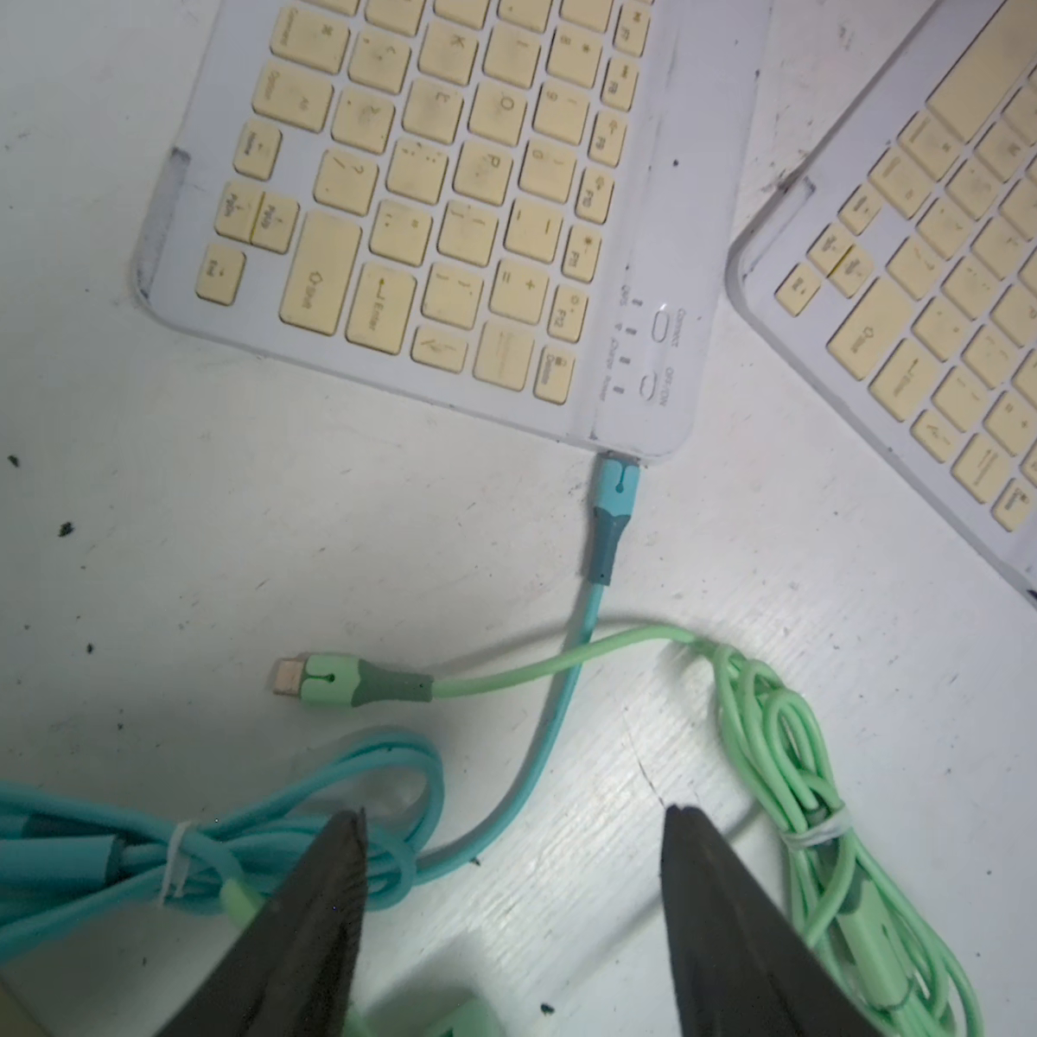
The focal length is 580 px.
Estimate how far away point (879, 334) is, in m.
0.17
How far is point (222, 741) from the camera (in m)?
0.14
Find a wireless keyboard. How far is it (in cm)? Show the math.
Pixel: (442, 213)
Edges: (183, 126), (729, 234)
Span in pixels = √((729 - 183)² + (234 - 126)²) = 557 px
Real span ≈ 15.0 cm
Distance from the camera = focal length × real span / span in pixels = 580 × 15.0 / 557 = 15.6 cm
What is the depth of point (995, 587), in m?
0.17
